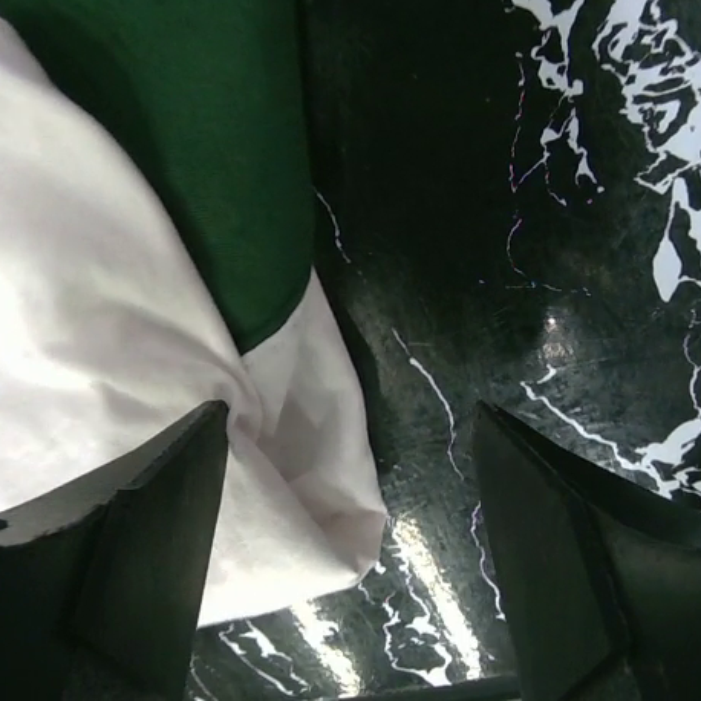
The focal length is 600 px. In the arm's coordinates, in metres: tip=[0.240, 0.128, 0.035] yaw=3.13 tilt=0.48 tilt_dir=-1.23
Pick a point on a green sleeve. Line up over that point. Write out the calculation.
Green sleeve: at (196, 104)
Spot straight below the gripper: (357, 385)
Offset right in the picture ≈ -0.031 m
Offset up in the picture ≈ 0.074 m
Picture right, in the arm's axes = (cos(yaw), sin(yaw)) = (cos(3.13), sin(3.13)) = (-1.000, 0.012)
Picture up, in the arm's axes = (-sin(yaw), cos(yaw)) = (-0.012, -1.000)
Move = offset right * picture right + offset up * picture up = -0.031 * (-1.000, 0.012) + 0.074 * (-0.012, -1.000) = (0.030, -0.074) m
New position = tip + move = (0.240, 0.128) + (0.030, -0.074) = (0.270, 0.054) m
Distance to move = sqrt(0.030^2 + (-0.074)^2) = 0.080 m
Lined up to begin with (within 0.02 m)? 0.080 >= 0.02, so no
